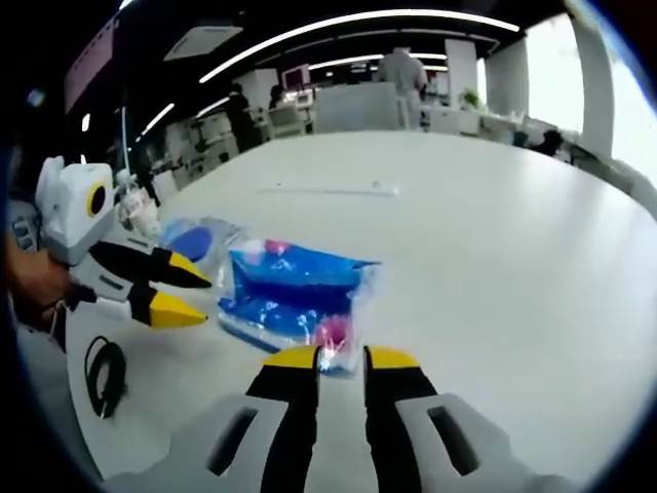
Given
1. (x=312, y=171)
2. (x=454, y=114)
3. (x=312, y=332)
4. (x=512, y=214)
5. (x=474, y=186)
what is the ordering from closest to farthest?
(x=312, y=332)
(x=512, y=214)
(x=474, y=186)
(x=312, y=171)
(x=454, y=114)

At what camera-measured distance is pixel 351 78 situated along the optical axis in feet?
7.910

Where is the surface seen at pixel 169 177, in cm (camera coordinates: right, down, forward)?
(-151.7, -66.2, 144.8)

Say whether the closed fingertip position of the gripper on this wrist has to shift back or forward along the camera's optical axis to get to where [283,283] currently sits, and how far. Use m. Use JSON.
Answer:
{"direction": "forward", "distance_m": 0.040}

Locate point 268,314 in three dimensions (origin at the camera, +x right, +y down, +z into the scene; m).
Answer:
(-0.056, 0.052, 0.163)

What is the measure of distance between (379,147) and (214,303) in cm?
55.3

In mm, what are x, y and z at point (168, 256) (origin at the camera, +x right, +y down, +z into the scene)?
(-158, 5, 158)

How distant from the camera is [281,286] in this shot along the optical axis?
16.8 cm

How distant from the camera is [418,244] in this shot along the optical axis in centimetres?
22.2

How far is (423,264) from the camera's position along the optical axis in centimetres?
19.9

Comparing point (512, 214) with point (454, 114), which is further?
point (454, 114)

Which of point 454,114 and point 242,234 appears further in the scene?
point 454,114

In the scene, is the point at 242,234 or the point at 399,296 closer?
the point at 399,296

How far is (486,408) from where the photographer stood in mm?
88

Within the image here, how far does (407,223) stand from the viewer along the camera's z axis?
0.836 feet

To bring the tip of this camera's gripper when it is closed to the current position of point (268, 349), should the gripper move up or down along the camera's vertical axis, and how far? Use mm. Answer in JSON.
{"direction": "down", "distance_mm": 22}

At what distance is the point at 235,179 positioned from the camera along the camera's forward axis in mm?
539

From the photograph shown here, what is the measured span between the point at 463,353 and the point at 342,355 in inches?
3.45

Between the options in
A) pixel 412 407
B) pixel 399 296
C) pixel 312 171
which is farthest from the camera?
pixel 312 171

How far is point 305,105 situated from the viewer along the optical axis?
2.741 metres

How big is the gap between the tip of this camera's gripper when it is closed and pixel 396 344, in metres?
0.037

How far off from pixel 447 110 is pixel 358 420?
298.5cm

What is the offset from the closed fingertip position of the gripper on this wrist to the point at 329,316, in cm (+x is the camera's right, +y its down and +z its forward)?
(-1.8, -0.7, 2.7)

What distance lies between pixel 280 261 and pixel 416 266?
129 mm

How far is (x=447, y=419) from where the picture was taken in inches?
1.80

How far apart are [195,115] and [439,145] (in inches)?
236.10

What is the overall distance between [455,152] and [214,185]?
0.683 m
